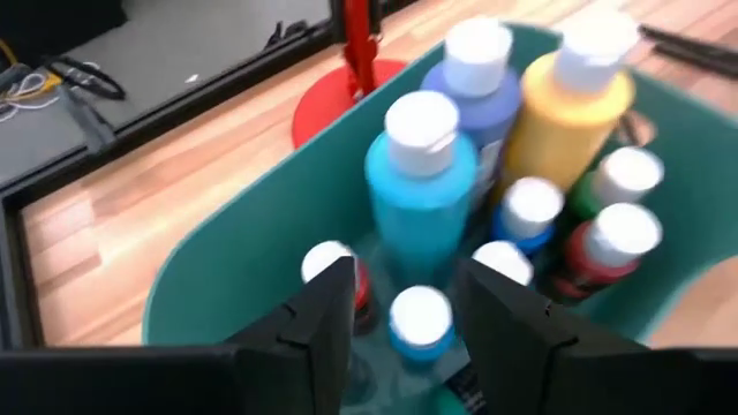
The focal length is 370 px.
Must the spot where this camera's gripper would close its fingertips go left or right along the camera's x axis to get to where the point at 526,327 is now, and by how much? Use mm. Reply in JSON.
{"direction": "right", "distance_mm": 17}

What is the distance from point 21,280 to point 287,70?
1.000ft

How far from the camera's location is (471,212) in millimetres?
247

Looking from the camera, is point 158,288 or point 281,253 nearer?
point 158,288

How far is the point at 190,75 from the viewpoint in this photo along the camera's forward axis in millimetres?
1707

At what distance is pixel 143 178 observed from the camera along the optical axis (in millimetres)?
357

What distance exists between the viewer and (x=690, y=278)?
0.18 metres

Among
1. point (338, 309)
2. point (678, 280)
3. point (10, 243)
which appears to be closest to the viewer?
point (338, 309)

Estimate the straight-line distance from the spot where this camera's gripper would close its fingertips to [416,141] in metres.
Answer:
0.05

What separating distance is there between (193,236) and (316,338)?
0.14m

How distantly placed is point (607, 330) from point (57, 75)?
7.615 ft

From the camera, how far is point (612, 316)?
225 millimetres

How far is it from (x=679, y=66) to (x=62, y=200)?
23.79 inches

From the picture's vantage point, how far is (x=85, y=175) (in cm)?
36.6

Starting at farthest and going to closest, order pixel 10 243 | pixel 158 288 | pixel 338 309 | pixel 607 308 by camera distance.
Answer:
pixel 10 243, pixel 607 308, pixel 158 288, pixel 338 309

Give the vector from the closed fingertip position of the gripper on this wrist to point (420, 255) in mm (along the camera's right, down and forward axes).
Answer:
(16, 5, 94)

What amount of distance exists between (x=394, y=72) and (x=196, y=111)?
0.21 metres

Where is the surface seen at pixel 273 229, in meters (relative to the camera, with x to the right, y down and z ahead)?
(-0.058, 0.011, 0.220)

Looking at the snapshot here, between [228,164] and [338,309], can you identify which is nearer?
[338,309]

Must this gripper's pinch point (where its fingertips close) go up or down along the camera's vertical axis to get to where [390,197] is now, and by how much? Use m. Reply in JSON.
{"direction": "up", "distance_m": 0.025}

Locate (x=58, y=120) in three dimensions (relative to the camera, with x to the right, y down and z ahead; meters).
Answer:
(-1.404, -0.404, 1.652)

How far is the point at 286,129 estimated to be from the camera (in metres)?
0.37

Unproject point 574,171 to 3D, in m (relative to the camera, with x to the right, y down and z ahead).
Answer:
(0.110, -0.022, 0.202)

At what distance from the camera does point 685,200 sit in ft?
0.68

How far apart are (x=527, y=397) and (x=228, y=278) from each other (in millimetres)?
180

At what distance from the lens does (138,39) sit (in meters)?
1.87

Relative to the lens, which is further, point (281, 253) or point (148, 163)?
point (148, 163)
